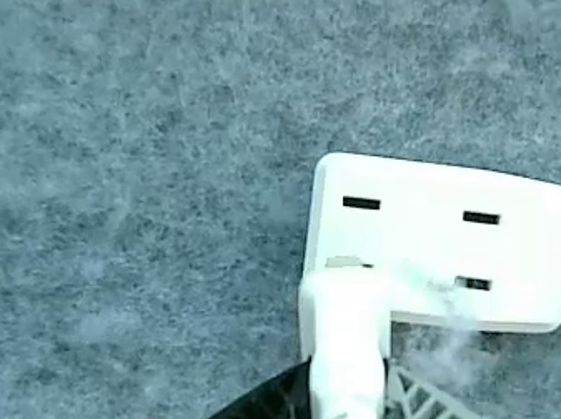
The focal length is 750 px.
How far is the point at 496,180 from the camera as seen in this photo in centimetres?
13.7

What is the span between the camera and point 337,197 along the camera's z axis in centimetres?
13.7

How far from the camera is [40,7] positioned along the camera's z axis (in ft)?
0.506

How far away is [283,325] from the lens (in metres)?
0.152

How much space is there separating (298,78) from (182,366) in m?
0.062

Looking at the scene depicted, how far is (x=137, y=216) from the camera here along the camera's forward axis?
0.153 metres

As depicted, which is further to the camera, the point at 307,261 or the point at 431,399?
the point at 307,261

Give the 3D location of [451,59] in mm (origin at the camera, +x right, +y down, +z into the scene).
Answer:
(35, -30, 153)

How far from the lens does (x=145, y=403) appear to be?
0.153 meters

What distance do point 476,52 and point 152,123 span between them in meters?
0.066

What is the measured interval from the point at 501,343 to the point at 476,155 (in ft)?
0.130

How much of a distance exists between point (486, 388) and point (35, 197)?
99mm

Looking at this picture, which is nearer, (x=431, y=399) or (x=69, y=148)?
(x=431, y=399)

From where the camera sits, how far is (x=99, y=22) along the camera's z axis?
154mm

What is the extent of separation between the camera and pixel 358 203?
0.137 metres

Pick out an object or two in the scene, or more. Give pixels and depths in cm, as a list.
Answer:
- white plug [343,343]: 11.8 cm
- white socket block [465,241]: 13.7 cm

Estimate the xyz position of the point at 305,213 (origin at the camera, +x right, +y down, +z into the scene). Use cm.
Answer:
(0.5, 0.1, 15.3)
